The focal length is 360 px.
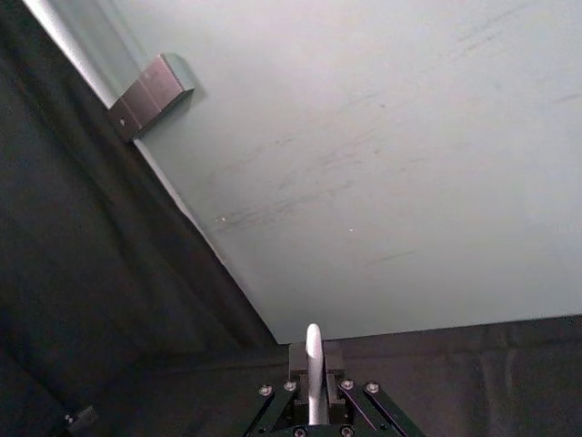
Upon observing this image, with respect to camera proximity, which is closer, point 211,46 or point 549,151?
point 549,151

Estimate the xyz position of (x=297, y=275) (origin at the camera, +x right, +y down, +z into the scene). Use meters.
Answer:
(0.018, 0.145, 0.919)

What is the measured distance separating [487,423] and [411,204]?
0.434 metres

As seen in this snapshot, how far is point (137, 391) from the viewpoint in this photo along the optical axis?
27.78 inches

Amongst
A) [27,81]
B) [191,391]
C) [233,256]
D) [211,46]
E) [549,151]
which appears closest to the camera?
[549,151]

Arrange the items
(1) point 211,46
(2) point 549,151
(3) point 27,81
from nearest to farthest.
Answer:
(2) point 549,151 < (1) point 211,46 < (3) point 27,81

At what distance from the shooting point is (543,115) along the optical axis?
20.84 inches

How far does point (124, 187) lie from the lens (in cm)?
86.8

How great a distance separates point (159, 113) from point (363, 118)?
17.92 inches

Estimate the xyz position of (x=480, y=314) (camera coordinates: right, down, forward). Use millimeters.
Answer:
(402, 203, 753)

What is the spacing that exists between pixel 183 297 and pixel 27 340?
33.6 cm

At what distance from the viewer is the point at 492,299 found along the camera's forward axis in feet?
2.379

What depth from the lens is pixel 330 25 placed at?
59.0cm

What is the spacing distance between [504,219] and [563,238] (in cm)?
9.5

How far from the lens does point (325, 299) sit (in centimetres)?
92.1

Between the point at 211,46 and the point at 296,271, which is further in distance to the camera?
the point at 296,271

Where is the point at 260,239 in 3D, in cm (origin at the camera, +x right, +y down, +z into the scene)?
(-7.7, 5.3, 91.0)

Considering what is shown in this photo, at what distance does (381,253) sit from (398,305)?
0.147 metres

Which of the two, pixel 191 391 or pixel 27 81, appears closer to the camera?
pixel 191 391

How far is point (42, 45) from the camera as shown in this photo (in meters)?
0.769

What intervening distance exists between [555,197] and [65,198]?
0.964 m

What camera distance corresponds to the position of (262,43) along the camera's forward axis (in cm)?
65.3

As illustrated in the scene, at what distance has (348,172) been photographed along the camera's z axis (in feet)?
2.347
